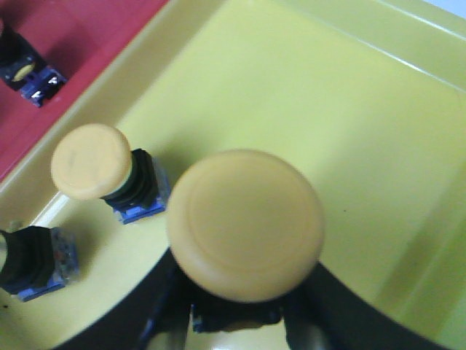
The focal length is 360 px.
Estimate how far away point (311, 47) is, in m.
0.25
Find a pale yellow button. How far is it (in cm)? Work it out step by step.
Location: (245, 216)
Opposite edges: (167, 226), (323, 226)
Size in the image = 323 - 167 = 156 px
True size ≈ 3.4 cm
Depth = focal length * true size / size in the image = 360 * 3.4 / 156 = 7.8 cm
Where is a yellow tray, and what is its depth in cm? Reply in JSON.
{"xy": [348, 89], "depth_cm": 23.9}
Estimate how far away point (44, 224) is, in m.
0.24
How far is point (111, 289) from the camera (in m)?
0.22
